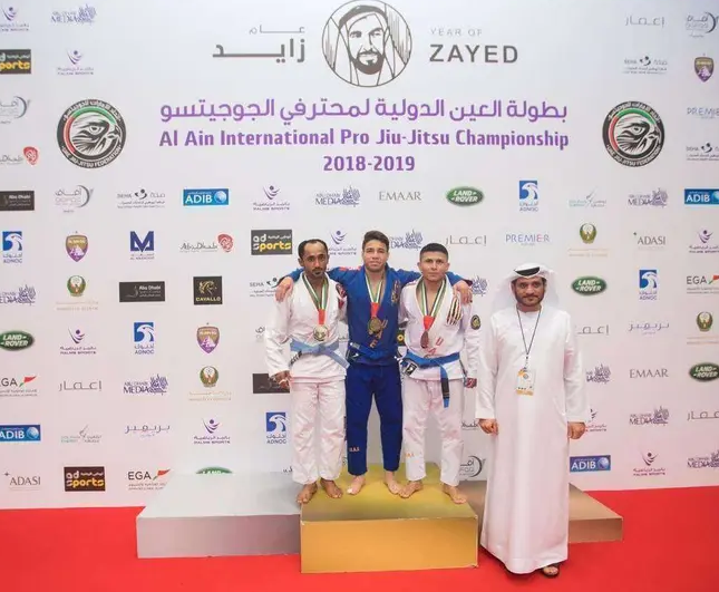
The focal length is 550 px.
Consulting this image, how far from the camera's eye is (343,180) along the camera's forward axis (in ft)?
13.1

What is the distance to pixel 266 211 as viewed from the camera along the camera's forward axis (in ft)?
13.1

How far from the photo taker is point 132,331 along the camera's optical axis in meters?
3.99

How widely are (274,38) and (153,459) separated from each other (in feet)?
10.4

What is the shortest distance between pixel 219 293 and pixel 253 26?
75.9 inches

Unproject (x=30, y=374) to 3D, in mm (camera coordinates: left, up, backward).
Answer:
(2371, -563, -3978)

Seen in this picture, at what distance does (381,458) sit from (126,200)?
2648 mm

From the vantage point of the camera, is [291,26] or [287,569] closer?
[287,569]

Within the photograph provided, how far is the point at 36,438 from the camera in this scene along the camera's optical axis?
400 cm

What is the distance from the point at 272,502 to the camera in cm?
346

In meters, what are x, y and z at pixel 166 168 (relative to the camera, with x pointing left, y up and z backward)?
(1.38, 0.91, -3.96)

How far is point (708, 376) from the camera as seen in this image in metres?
4.23

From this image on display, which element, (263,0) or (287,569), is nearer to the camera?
(287,569)

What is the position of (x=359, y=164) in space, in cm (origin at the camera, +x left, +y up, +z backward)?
(0, 95, -400)

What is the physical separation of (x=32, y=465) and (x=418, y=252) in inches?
126

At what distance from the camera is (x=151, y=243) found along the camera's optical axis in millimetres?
3966

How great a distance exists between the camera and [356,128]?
4003 mm

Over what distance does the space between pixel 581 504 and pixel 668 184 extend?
244cm

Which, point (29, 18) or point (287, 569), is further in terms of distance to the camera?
point (29, 18)

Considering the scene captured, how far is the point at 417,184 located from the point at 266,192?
3.58 feet

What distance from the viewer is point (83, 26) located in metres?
3.93
